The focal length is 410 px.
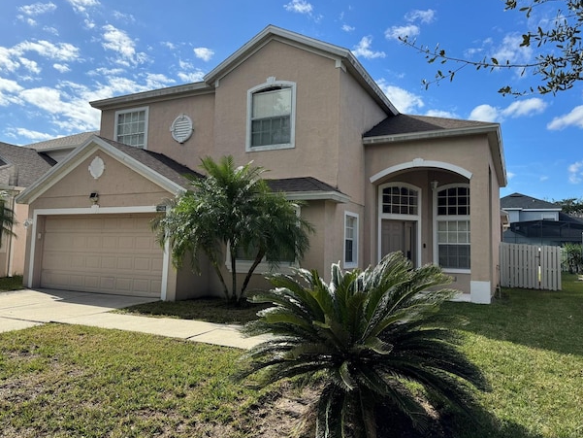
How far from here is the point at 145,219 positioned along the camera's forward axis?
11.9 metres

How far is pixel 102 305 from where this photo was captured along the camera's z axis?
10.3 meters

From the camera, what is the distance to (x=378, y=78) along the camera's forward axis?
45.9 ft

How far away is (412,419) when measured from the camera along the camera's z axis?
10.4 feet

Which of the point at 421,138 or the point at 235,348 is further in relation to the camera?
the point at 421,138

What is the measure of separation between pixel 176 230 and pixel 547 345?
7.85 m

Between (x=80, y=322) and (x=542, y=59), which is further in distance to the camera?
(x=80, y=322)

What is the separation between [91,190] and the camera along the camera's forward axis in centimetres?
1246

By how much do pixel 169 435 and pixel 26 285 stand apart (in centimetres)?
1219

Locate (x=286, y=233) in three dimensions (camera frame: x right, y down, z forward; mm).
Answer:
(-115, 344, 9718)

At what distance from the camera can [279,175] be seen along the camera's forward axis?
1239 cm

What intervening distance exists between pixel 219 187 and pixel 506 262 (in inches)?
538

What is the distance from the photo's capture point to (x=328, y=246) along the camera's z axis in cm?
1114

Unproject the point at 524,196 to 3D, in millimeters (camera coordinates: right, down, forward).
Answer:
(23366, -2252, 40590)

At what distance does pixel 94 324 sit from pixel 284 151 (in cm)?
708

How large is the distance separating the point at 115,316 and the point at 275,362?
6403 millimetres

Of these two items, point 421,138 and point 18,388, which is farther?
point 421,138

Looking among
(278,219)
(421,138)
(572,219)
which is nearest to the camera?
(278,219)

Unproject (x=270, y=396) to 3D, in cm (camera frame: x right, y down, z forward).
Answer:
(-24, 196, 453)

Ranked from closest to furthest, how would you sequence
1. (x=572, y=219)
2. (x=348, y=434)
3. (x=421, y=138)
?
(x=348, y=434) → (x=421, y=138) → (x=572, y=219)

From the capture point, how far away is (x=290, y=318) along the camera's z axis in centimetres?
359

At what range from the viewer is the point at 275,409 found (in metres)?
4.27

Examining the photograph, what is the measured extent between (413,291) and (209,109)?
471 inches
